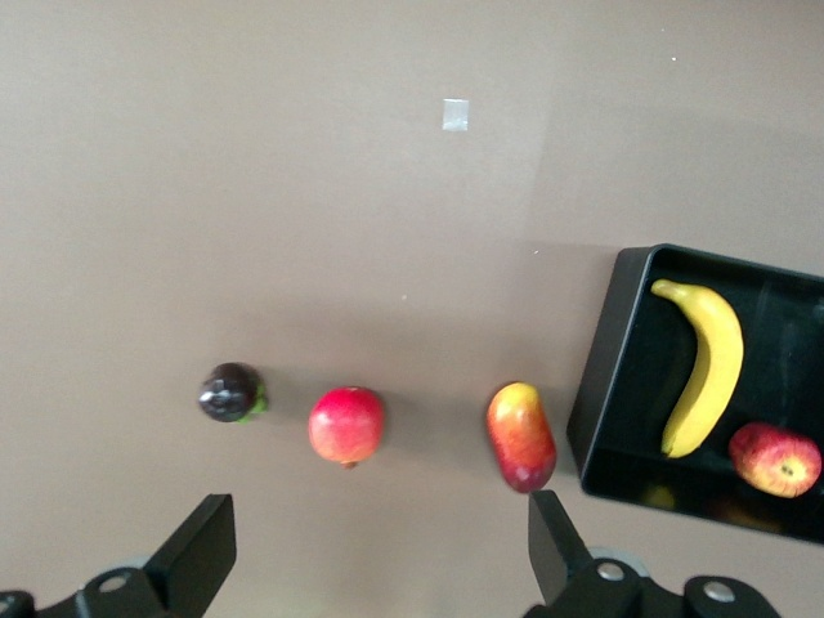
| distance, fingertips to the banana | 45 centimeters |
